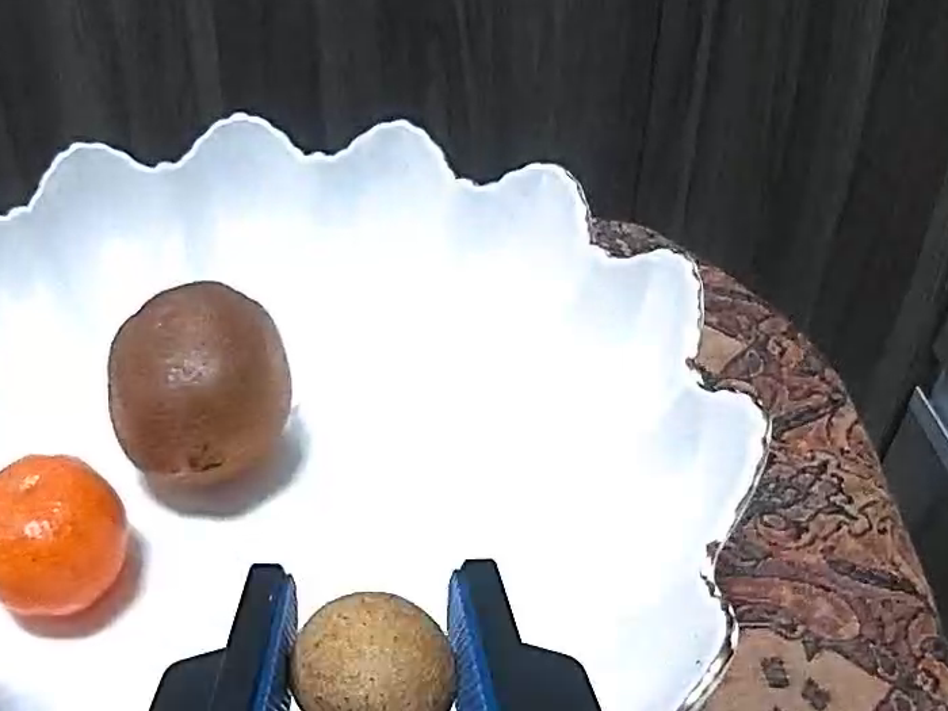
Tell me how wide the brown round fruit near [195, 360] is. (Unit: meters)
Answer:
0.052 meters
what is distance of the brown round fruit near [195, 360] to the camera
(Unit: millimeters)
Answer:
228 millimeters
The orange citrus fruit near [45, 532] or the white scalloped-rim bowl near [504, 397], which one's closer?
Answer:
The orange citrus fruit
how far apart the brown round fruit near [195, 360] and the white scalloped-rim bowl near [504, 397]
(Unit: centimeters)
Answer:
9.5 centimeters
